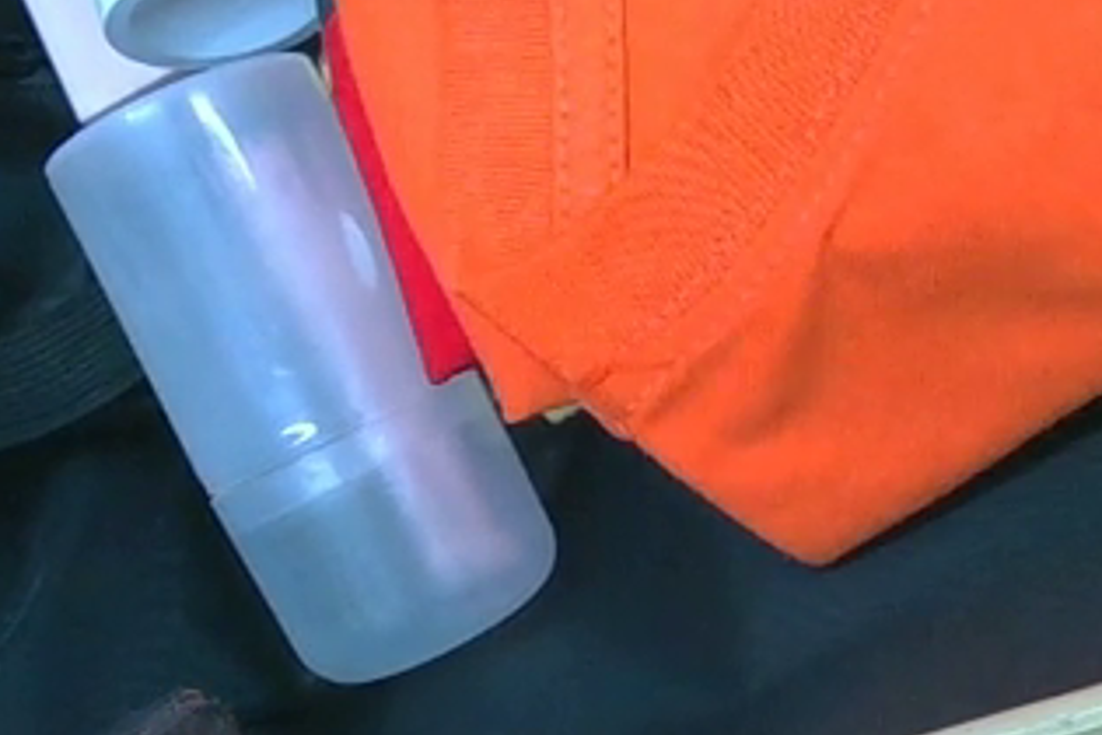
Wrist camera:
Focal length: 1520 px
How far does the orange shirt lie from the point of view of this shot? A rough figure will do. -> About 8 in
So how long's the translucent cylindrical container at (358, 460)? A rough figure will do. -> About 4 in
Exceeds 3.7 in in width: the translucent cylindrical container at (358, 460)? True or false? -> False
